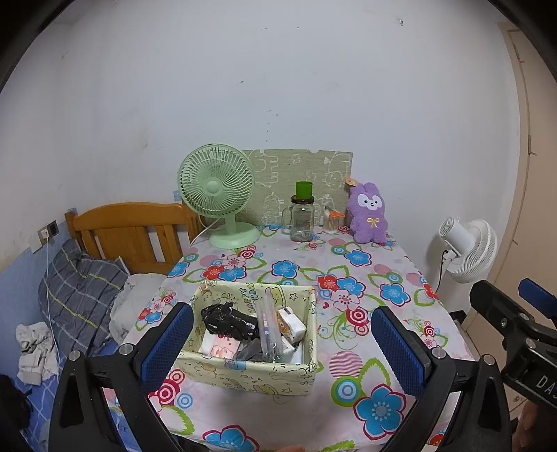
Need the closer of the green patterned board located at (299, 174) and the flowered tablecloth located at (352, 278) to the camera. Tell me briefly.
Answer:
The flowered tablecloth.
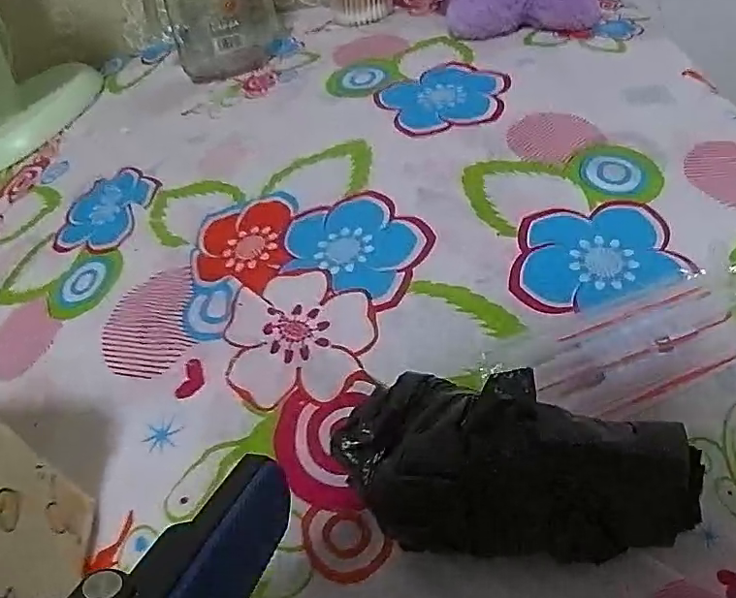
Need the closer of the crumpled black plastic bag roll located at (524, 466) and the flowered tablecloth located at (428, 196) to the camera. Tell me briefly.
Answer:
The crumpled black plastic bag roll.
